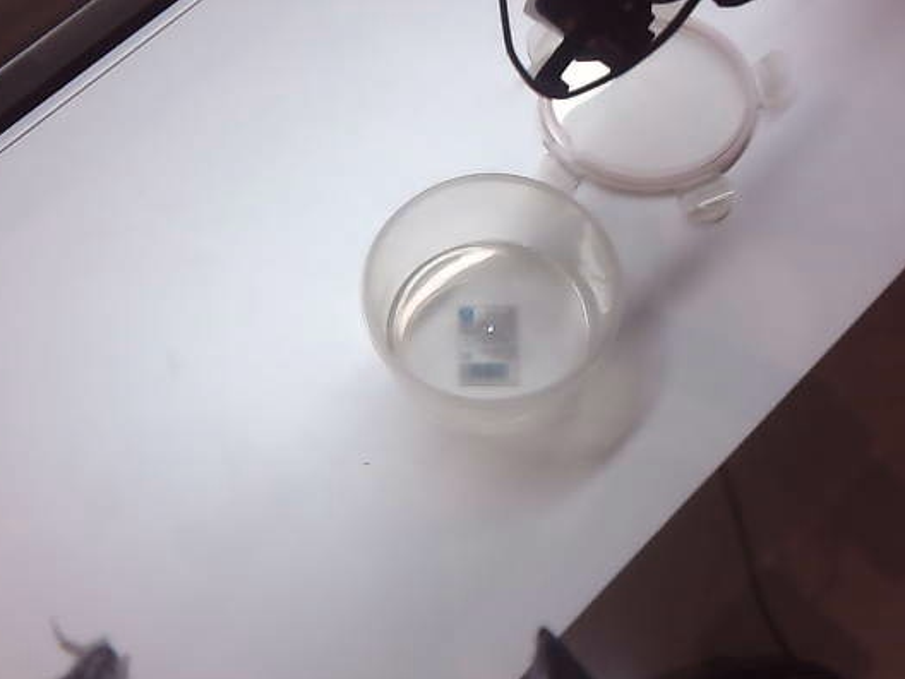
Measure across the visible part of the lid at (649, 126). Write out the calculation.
True span ≈ 15.9 cm
Edges: (570, 170), (754, 70)
Apparent span = sqrt((754 - 570)^2 + (170 - 70)^2) = 209 px
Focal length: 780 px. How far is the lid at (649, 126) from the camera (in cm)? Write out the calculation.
Distance = focal length * true span / apparent span = 780 * 15.9 / 209 = 59.3 cm
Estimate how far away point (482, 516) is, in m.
0.486
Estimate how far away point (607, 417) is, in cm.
50.1
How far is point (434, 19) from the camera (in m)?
0.629
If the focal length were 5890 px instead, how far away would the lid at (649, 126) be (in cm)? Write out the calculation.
Distance = focal length * true span / apparent span = 5890 * 15.9 / 209 = 448.1 cm
